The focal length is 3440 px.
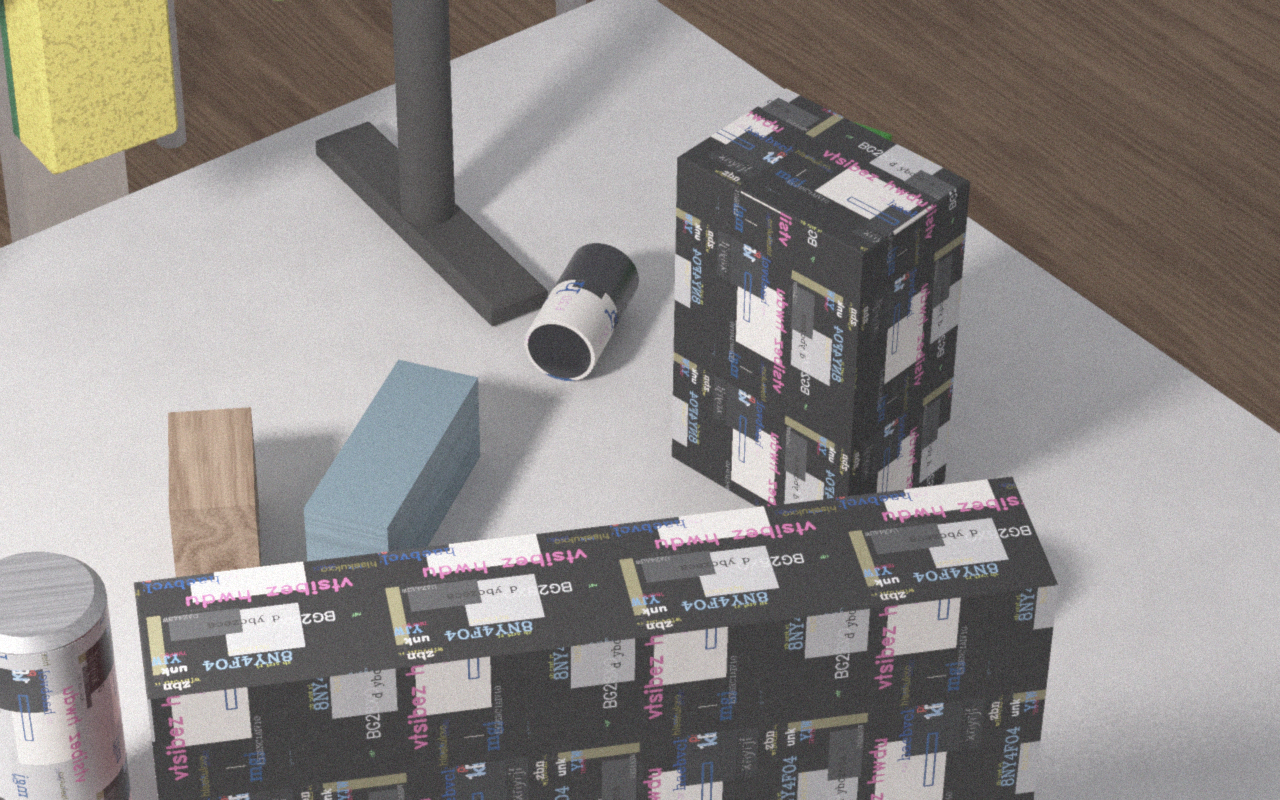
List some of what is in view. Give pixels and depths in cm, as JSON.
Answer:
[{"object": "block", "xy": [398, 466], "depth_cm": 141.1}]

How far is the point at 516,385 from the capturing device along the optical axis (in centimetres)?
152.2

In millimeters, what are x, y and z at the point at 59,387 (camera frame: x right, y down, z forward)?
(-256, -6, 1519)

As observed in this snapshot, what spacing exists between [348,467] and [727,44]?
2038mm

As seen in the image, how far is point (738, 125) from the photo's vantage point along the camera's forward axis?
4.595ft

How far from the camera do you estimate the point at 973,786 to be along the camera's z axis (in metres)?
1.189

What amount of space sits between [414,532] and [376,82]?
1.968 metres

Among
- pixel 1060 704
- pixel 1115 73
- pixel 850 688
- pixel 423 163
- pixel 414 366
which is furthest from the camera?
pixel 1115 73

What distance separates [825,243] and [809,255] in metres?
0.012

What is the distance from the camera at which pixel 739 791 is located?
116.8 cm

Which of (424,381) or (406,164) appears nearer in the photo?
(424,381)

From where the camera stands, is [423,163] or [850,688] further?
[423,163]

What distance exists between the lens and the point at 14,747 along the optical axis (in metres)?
1.230

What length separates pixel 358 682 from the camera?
110.2 cm

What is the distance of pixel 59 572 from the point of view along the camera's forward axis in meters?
1.226

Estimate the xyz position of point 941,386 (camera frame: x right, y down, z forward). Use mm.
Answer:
(125, -6, 1432)

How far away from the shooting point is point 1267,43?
341.1cm

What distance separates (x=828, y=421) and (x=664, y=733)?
282 millimetres
